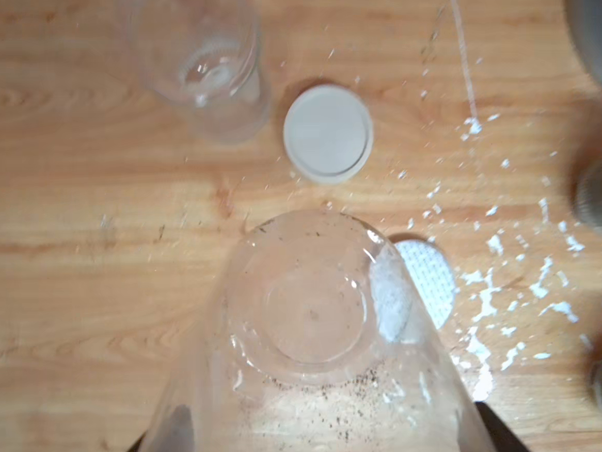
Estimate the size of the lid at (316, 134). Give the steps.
True span: about 7.8 cm
Edges: (283, 134), (373, 134)
Span in pixels = 373 - 283 = 90 px
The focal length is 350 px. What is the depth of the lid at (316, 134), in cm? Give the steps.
Distance from the camera = focal length * true span / span in pixels = 350 * 7.8 / 90 = 30.3 cm
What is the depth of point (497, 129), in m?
0.334
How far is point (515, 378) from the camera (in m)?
0.330
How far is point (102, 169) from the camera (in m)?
0.307
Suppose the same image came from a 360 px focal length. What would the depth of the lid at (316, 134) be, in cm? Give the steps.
Distance from the camera = focal length * true span / span in pixels = 360 * 7.8 / 90 = 31.2 cm
